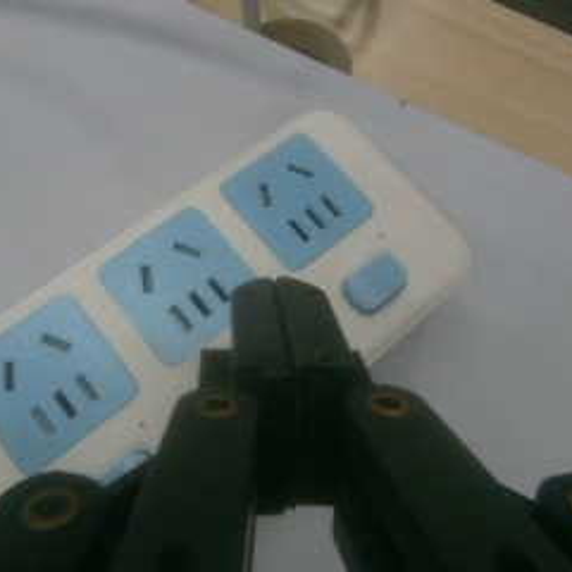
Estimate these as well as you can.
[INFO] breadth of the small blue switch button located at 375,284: 0.012 metres.
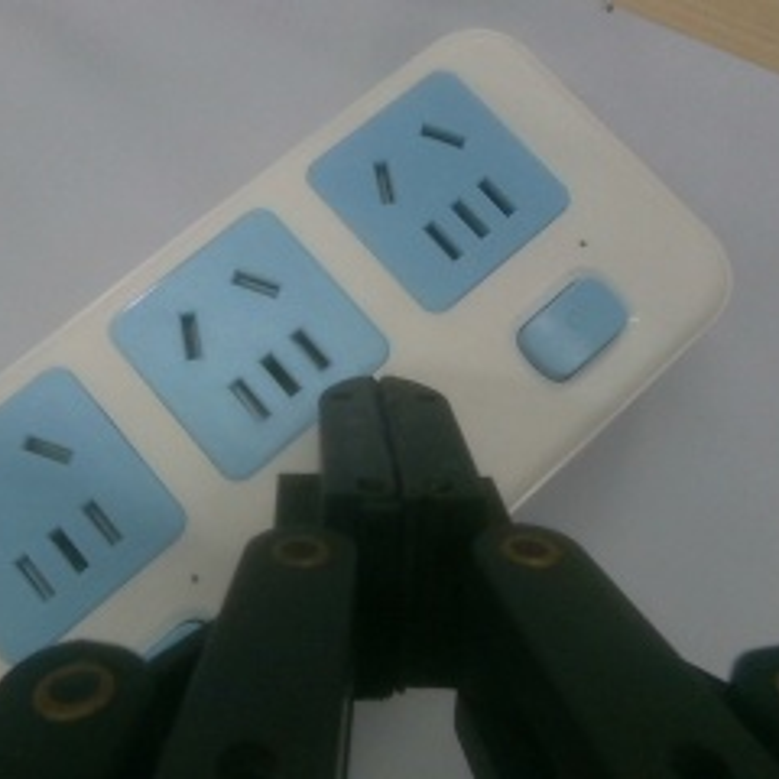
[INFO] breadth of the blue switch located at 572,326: 0.011 metres.
